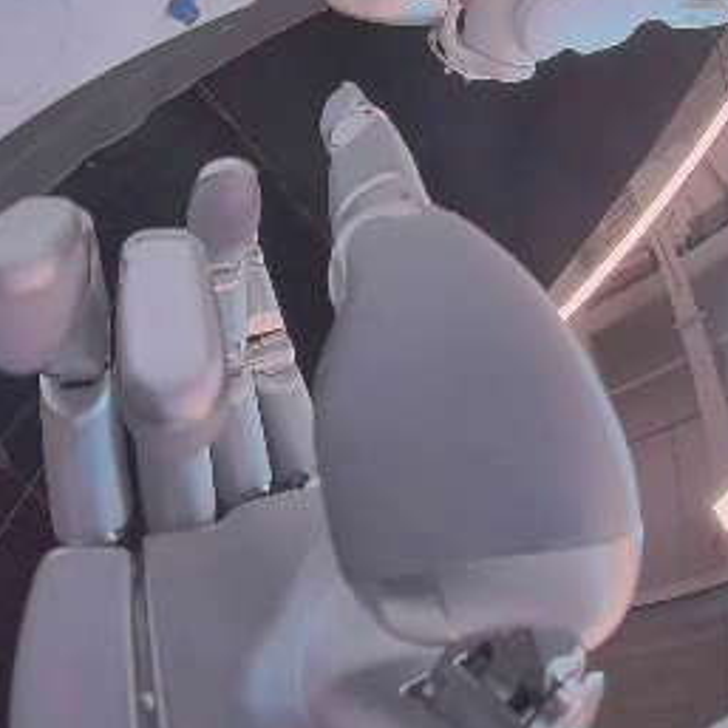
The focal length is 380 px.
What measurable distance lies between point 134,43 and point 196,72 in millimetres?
162

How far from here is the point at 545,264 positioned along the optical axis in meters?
1.22

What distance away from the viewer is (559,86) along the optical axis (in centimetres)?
90.2

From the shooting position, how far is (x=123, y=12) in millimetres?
176

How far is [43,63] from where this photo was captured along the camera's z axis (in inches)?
5.61

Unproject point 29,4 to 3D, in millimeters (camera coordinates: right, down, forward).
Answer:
(-169, -133, 104)

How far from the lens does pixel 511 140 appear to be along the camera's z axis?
0.99 metres

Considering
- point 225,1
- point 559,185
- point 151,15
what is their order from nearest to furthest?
point 151,15, point 225,1, point 559,185

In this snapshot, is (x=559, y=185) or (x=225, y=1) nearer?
(x=225, y=1)

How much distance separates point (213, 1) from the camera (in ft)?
0.89

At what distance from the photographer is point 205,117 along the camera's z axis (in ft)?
2.41

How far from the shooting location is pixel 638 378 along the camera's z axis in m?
2.24

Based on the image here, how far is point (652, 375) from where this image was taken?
7.172 feet

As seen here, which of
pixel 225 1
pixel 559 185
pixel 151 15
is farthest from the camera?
pixel 559 185

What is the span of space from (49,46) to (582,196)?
4.410ft

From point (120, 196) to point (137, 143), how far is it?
0.332 ft

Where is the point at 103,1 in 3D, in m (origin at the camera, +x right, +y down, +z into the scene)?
(-0.163, -0.170, 0.151)

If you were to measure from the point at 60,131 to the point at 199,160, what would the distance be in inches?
22.77

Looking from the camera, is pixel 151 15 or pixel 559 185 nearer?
pixel 151 15

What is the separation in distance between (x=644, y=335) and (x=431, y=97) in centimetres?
224.0

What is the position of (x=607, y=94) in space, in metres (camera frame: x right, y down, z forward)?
(0.772, -0.619, 0.909)

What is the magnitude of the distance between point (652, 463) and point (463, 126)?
89.07 inches
